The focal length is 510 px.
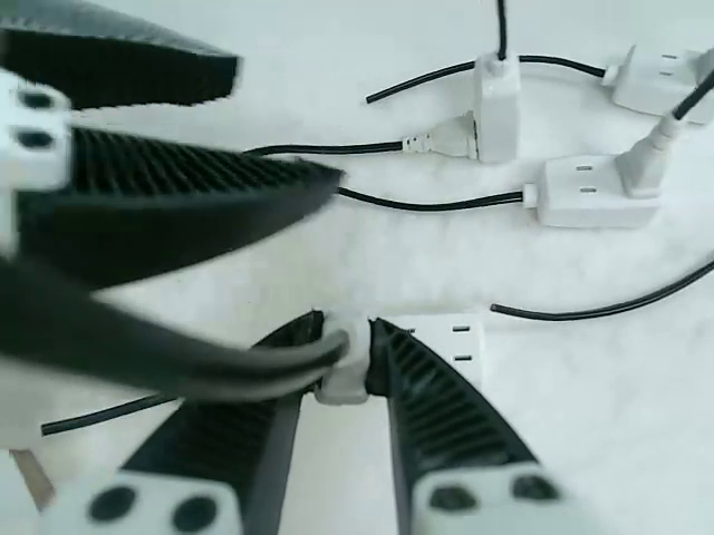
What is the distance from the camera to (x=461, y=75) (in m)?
0.30

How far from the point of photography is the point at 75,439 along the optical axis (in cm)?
22.7

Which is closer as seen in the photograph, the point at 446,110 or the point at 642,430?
the point at 642,430

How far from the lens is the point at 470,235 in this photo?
0.811ft

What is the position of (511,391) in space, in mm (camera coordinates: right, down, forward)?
(66, 54, 210)

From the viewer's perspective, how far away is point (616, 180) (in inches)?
8.92

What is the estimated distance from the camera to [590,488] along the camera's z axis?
0.623 ft

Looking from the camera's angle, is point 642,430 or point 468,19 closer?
point 642,430

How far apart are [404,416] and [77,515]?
55 millimetres

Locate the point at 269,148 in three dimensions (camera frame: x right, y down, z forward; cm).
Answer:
(-4.7, -6.4, 28.9)

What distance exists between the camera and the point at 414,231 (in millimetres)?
254

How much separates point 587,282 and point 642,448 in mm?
70

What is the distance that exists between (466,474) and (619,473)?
0.15 metres

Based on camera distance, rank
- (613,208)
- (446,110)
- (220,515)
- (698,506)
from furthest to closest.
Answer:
(446,110) > (613,208) > (698,506) > (220,515)

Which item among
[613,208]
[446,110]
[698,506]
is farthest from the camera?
[446,110]

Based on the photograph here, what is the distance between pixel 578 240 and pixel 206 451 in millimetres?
203

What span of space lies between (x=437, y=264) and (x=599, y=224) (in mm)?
75

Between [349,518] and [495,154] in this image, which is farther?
[495,154]

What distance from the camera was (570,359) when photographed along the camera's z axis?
21.3cm

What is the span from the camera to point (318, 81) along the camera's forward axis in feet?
1.04

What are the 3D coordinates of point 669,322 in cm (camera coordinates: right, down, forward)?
(13.4, 2.6, 21.4)

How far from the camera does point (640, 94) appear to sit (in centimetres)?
25.5

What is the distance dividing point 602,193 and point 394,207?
0.10 metres
